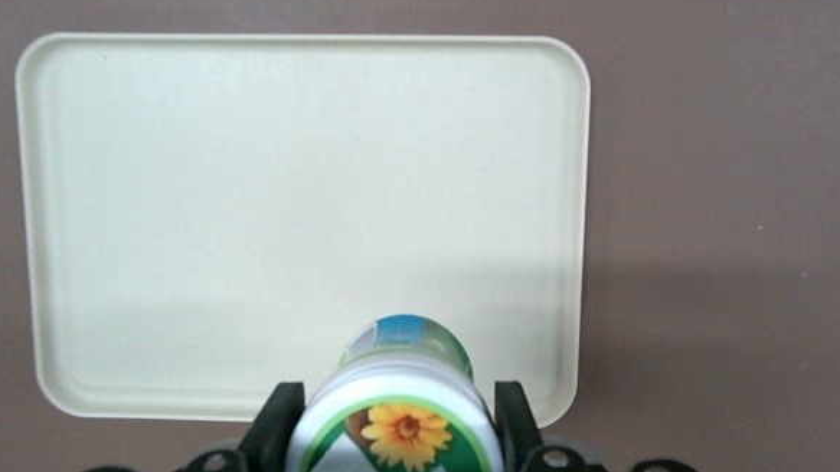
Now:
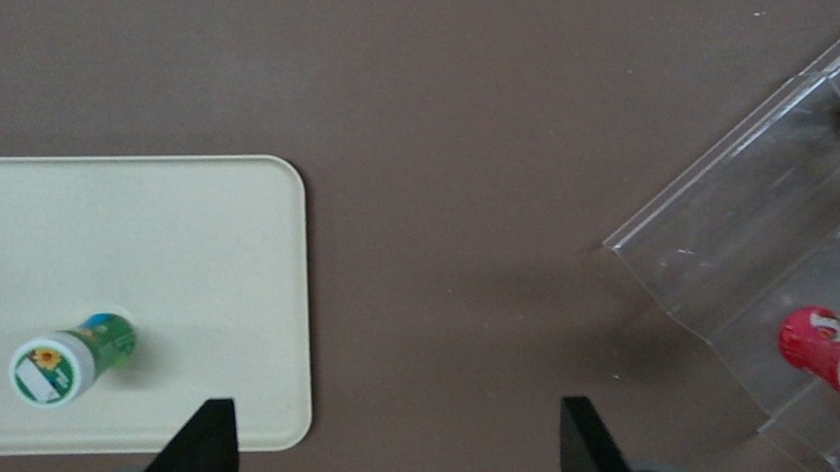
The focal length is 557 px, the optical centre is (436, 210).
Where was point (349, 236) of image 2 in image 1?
[636, 151]
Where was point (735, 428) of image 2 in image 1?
out of view
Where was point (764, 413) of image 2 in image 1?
out of view
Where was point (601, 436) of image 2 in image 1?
on the gripper
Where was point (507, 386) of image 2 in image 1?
[829, 352]
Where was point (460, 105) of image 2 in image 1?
out of view
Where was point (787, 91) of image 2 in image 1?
out of view
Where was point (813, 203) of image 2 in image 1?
out of view
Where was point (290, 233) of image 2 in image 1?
[560, 146]
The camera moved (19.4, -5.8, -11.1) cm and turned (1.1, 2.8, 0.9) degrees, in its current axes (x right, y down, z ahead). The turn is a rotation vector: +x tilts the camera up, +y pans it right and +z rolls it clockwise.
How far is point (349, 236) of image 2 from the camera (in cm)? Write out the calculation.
Match in image 1: (636, 151)
Lens distortion: small
Without the rotation = (636, 151) rotated by (-1.1, -2.8, -0.9) degrees = (605, 160)
Shift in x = 605 - 349 = 256 px
Pixels from centre = 605 - 436 = 169 px
Depth = (focal length * move right - pixels from centre * move ahead) / shift = (557 * 19.4 - 169 * (-11.1)) / 256 = (10805.8 - (-1875.9)) / 256 = 12681.7 / 256 = 49.5 cm
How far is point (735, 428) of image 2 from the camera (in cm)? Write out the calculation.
Match in image 1: out of view, so can't triangulate
Depth ≈ 51.8 cm
